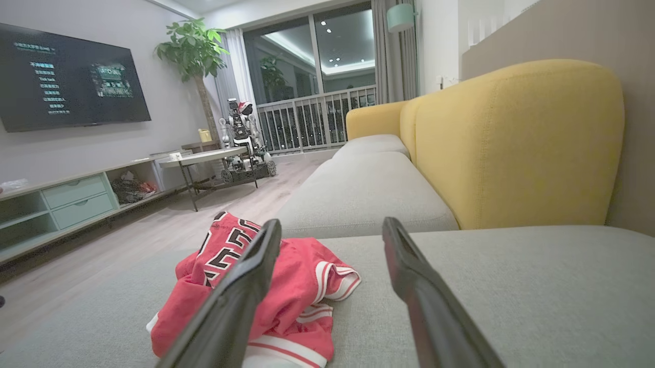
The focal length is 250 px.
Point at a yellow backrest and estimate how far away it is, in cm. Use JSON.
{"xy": [519, 133], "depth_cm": 52.6}
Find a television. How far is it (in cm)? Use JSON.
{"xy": [69, 78], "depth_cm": 196.7}
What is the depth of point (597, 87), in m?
0.47
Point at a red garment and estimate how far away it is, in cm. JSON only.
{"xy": [312, 276], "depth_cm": 29.2}
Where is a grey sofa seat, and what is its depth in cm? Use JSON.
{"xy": [369, 187], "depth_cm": 88.4}
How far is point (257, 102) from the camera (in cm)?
425.3
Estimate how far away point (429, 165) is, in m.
1.11
